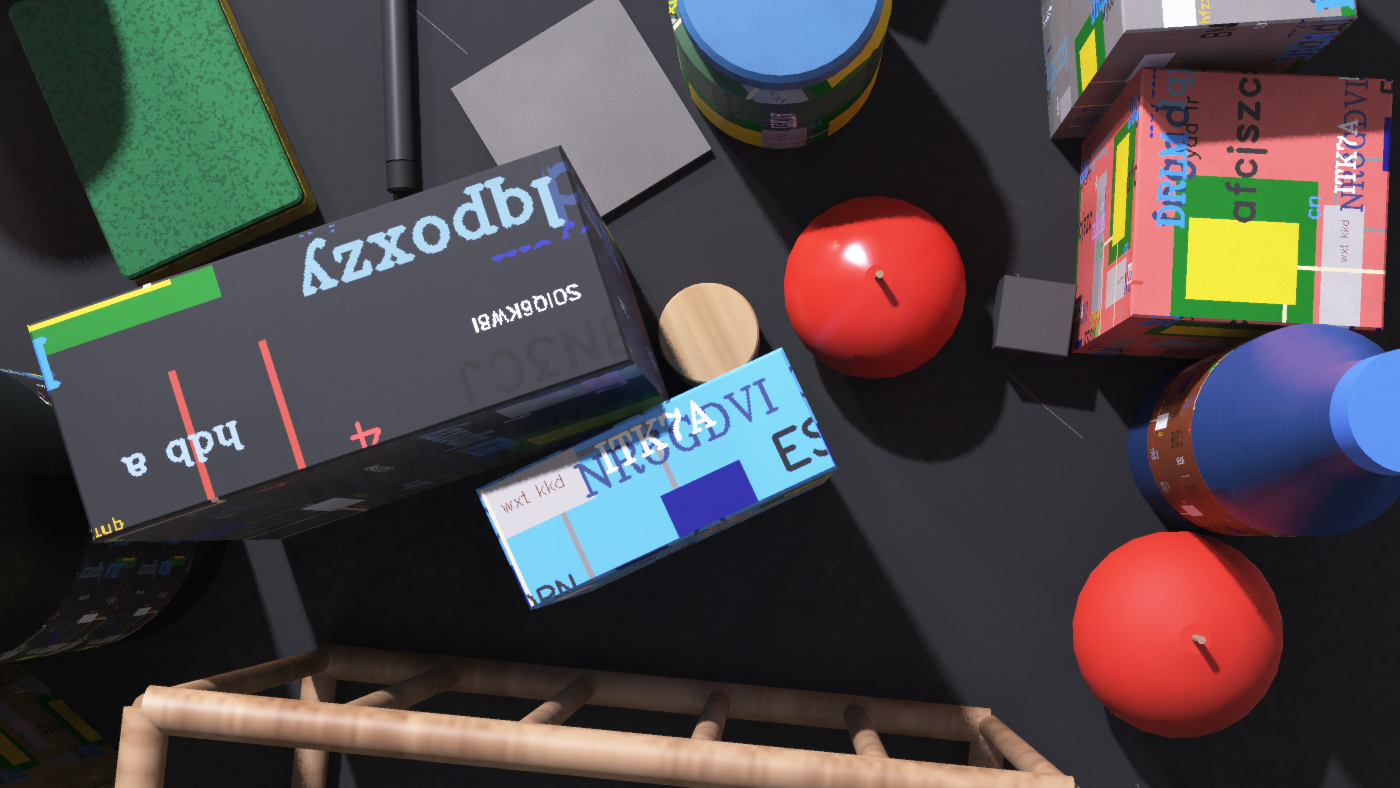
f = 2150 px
Prompt: nearer the camera? the box seen at (351,362) or the sponge seen at (164,127)
Response: the box

Prompt: Depth of pixel (399,233) from the viewer (meters)? Round it.
Response: 0.55 m

Prompt: is the camera less than 2 m away from pixel (339,516)
Response: yes

Prompt: Find the depth of the tile seen at (586,106). Use meters. Round it.
Response: 0.76 m

